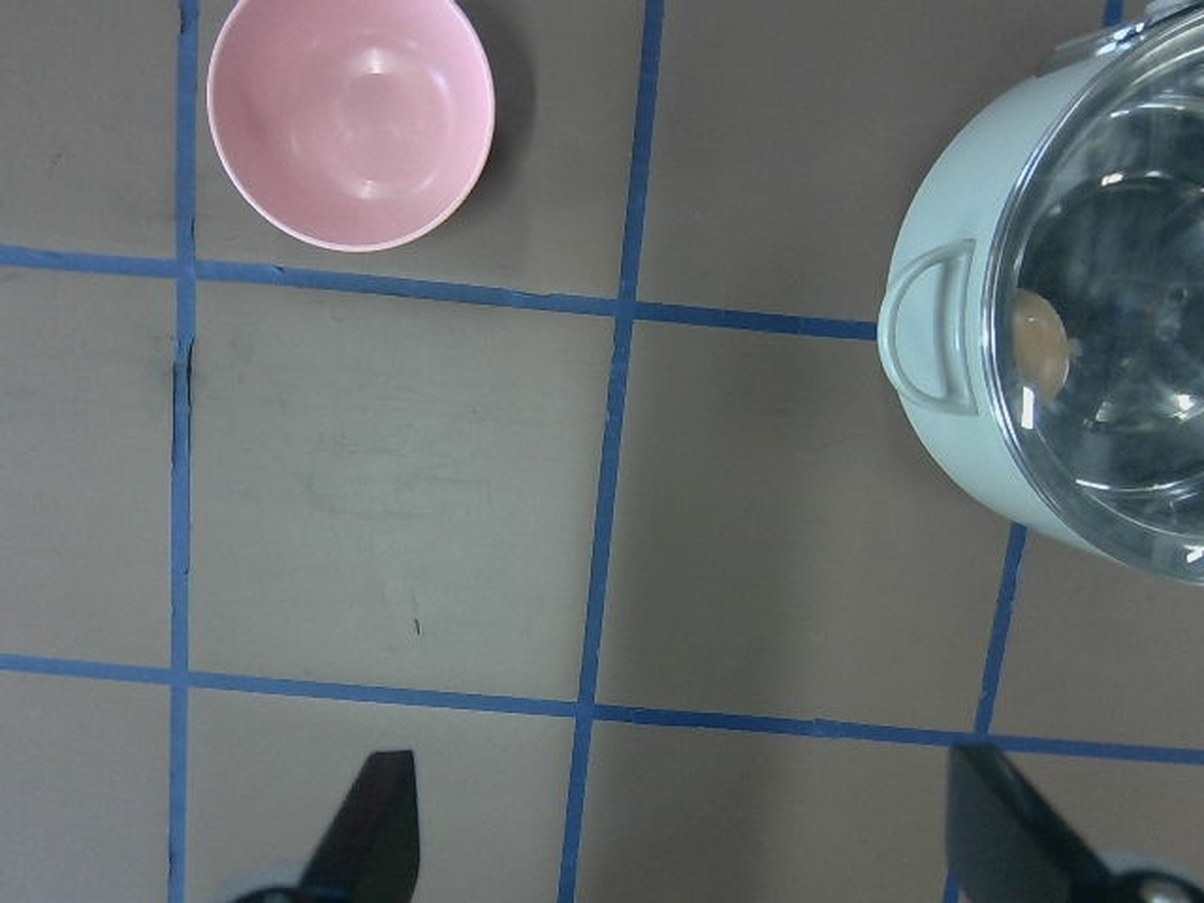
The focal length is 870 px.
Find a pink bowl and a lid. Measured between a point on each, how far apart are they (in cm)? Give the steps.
Pink bowl: pixel (348, 104), depth ≈ 45.2 cm
Lid: pixel (1093, 324), depth ≈ 44.6 cm
Difference in the image plane ≈ 40.1 cm
Depth difference = 45.2 - 44.6 = 0.6 cm
Distance = √(difference in the image plane² + depth difference²) = √(40.1² + 0.6²) = 40.1 cm
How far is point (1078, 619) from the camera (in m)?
0.514
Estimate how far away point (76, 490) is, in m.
0.491
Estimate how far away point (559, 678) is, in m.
0.515
